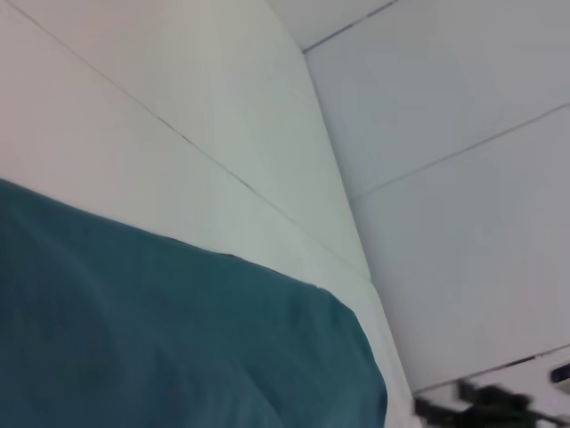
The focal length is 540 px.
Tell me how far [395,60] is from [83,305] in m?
1.01

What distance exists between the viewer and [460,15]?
110.5cm

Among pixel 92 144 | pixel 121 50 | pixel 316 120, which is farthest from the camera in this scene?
pixel 316 120

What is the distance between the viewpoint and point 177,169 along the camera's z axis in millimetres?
478

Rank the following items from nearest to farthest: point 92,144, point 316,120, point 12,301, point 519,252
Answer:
point 12,301
point 92,144
point 519,252
point 316,120

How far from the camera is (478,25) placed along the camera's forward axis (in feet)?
3.55

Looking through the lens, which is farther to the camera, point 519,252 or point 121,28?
point 519,252

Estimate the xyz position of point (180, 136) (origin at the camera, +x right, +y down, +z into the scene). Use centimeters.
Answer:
(-9.2, -7.6, 50.8)

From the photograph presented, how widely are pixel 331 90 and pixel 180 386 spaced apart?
982mm

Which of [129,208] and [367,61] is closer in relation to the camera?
[129,208]

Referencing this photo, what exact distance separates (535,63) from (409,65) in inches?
9.43

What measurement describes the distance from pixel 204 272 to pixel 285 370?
4.94 inches

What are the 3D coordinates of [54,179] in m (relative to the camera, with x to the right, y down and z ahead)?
(-0.135, -0.023, 0.329)

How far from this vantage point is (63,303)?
0.872 ft

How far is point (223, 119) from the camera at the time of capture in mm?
634

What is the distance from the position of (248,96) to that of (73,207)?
18.56 inches

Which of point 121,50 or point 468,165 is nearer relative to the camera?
point 121,50

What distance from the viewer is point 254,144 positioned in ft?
2.28

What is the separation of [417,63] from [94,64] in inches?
33.25

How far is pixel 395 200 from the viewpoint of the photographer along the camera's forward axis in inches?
41.89

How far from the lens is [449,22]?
43.85 inches

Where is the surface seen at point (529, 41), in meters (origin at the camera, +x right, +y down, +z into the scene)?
(0.468, -0.330, 1.026)

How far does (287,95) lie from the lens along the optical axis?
96.4 cm
